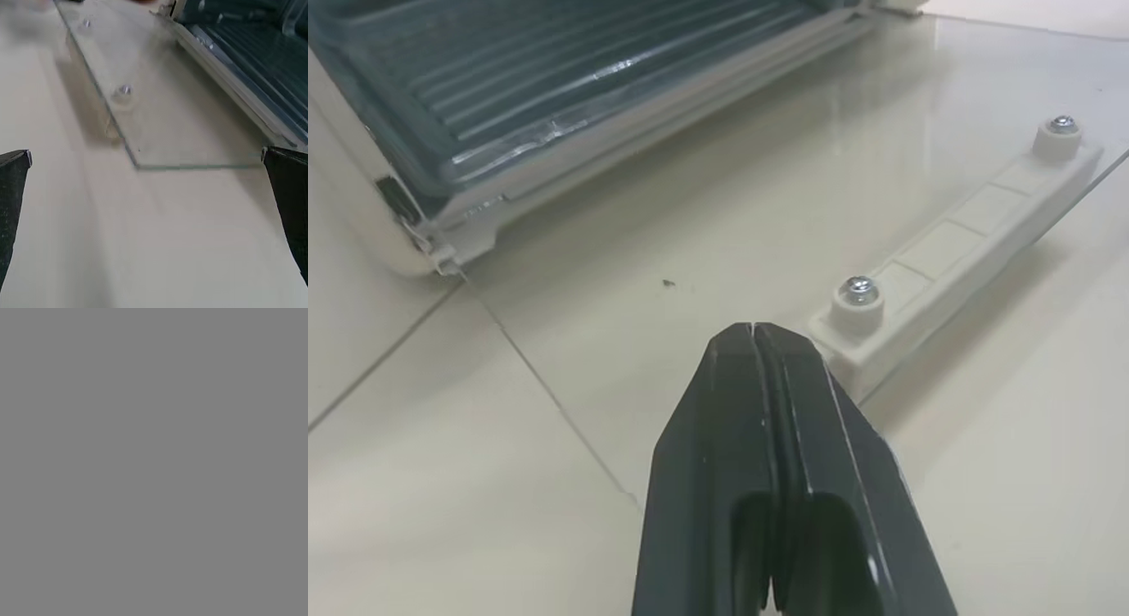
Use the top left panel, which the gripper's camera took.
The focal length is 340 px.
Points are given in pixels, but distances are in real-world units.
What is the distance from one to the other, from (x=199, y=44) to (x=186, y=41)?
1.4 cm

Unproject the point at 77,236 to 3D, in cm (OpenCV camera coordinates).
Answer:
(-4.2, 4.5, 18.5)

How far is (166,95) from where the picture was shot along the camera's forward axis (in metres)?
0.322

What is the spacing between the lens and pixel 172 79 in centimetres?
34.9

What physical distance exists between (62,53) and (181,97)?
12.5cm

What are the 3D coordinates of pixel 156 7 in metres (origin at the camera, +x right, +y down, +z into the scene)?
(0.003, -0.229, 0.517)

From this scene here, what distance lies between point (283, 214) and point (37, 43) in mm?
301

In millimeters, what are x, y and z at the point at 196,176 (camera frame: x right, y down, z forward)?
(30, 16, 250)

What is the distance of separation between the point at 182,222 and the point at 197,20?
0.291 metres

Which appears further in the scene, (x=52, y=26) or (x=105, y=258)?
(x=52, y=26)

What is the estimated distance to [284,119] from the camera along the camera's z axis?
29.0 centimetres

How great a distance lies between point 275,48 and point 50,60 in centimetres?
27.1

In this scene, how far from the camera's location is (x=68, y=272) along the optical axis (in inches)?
6.64

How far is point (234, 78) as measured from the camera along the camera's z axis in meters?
0.325

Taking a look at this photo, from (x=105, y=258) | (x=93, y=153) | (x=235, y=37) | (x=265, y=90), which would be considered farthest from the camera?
(x=235, y=37)

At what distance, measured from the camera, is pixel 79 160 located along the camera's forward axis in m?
0.227

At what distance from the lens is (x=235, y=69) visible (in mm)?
336

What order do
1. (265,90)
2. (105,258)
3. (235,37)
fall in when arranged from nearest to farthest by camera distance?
(105,258) → (265,90) → (235,37)

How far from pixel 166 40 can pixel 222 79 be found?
136 millimetres

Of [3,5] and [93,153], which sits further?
[3,5]

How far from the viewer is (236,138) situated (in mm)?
302

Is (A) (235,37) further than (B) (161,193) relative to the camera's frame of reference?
Yes

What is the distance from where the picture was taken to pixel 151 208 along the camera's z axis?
215mm
